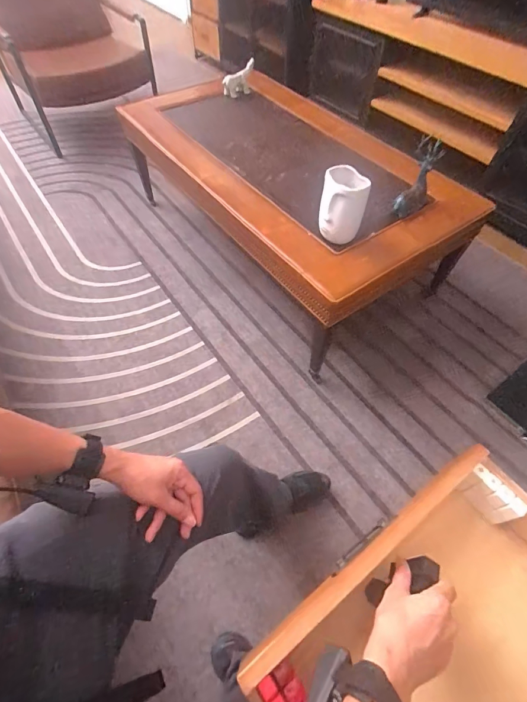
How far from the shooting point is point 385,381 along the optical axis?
53.93 inches

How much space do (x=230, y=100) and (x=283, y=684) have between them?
2081 mm

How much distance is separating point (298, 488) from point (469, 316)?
108.4 cm

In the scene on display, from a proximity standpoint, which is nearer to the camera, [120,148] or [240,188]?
[240,188]

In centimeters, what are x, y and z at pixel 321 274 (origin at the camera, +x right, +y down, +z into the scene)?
(17.9, -23.6, 110.6)

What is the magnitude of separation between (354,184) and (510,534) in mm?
860

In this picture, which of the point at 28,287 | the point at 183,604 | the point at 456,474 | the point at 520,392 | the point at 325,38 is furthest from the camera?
the point at 325,38

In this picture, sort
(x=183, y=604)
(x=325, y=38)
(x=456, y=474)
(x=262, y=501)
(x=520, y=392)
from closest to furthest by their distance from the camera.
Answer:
(x=456, y=474), (x=262, y=501), (x=183, y=604), (x=520, y=392), (x=325, y=38)

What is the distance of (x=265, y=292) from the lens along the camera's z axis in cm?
159.3

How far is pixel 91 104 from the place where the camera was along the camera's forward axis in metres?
2.199

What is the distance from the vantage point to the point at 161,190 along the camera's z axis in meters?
1.865

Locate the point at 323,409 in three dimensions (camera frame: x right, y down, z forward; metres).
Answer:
(0.213, 0.209, 1.287)

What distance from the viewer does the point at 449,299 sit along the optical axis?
1.544m

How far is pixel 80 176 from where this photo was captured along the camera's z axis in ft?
7.008

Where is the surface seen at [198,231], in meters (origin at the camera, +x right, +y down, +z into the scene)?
(-0.326, -0.599, 1.806)

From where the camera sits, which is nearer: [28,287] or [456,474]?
[456,474]

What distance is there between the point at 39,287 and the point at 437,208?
5.374 feet

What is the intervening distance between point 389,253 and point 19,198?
83.27 inches

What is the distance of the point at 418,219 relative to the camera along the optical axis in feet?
3.922

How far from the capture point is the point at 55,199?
81.50 inches

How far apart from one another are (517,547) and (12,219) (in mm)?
2508

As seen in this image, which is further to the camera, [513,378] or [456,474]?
[513,378]

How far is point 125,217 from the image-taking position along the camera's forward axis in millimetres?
1938
